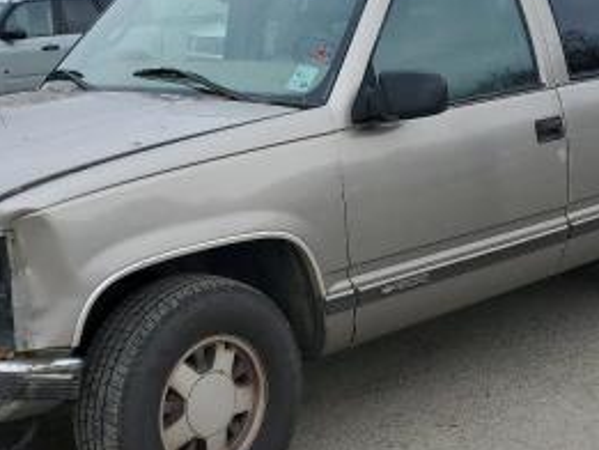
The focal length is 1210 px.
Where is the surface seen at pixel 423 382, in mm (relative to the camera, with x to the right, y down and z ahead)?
(516, 657, 5066)

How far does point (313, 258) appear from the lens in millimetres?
3915

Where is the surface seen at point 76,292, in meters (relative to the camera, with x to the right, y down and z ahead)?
(-0.62, 0.19, 3.32)

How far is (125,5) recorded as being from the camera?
17.1 feet

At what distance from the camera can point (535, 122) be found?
4.73m

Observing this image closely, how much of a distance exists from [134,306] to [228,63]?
1.25 m

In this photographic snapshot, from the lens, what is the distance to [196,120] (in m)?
3.92

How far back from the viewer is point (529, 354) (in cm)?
537

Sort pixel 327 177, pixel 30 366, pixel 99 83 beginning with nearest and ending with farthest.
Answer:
pixel 30 366 < pixel 327 177 < pixel 99 83

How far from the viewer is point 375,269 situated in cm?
416

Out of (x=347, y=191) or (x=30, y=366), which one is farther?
(x=347, y=191)

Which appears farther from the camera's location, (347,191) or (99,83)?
(99,83)

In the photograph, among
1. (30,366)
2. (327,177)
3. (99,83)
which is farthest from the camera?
(99,83)

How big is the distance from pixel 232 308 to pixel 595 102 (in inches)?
83.3

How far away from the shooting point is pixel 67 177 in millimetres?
3373

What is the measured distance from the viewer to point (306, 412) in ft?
15.6

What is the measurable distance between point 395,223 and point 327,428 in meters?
0.90

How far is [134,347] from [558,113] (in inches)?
86.8

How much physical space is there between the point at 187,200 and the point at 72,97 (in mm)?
1184

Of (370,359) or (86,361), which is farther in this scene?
(370,359)

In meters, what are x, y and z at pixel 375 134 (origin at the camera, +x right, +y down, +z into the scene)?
(0.26, -0.31, 4.11)

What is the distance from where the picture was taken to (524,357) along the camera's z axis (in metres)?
5.34

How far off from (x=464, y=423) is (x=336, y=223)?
43.2 inches
